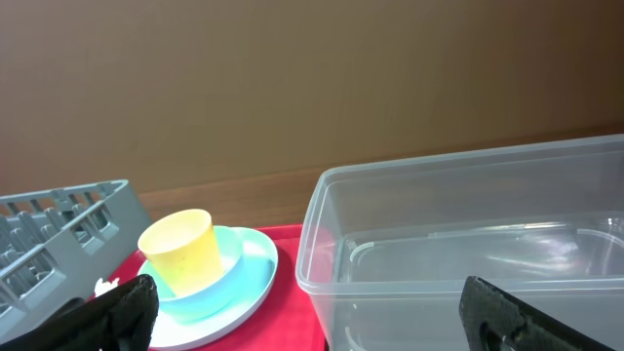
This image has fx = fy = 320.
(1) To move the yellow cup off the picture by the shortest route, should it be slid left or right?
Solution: Left.
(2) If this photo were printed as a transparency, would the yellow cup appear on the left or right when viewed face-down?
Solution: Right.
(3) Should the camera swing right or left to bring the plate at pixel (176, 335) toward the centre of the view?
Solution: Left.
